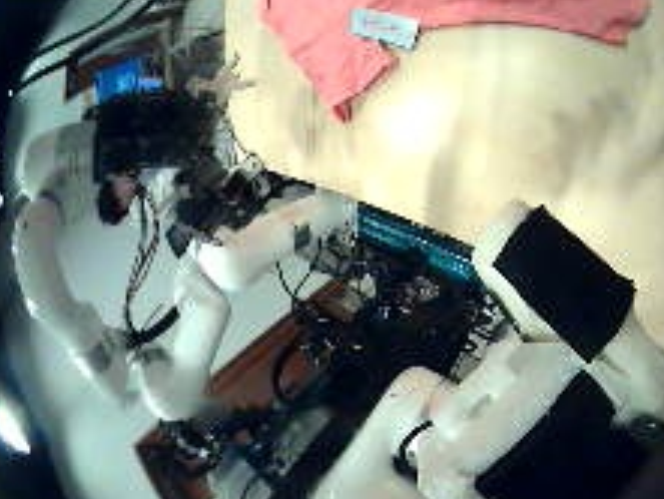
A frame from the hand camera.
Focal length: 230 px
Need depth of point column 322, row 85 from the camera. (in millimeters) 336 millimeters.
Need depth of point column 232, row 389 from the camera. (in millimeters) 1386 millimeters.
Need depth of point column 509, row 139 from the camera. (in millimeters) 199 millimeters.
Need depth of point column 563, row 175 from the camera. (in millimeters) 165 millimeters.
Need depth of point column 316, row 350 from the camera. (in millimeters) 289 millimeters.
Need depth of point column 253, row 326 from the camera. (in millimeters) 1737 millimeters.
